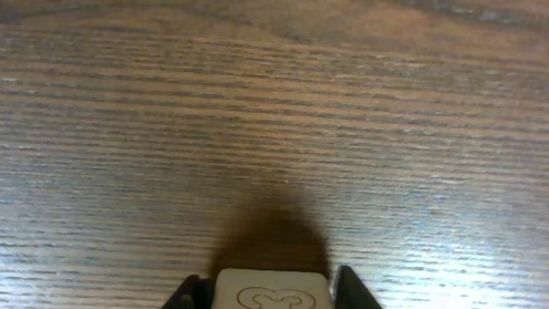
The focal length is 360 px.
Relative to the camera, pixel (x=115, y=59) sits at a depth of 9 cm.
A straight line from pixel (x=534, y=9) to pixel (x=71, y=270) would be 14 cm long.
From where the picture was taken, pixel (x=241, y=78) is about 9 cm away.
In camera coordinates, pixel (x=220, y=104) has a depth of 9 cm.
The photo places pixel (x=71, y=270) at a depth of 10 cm.
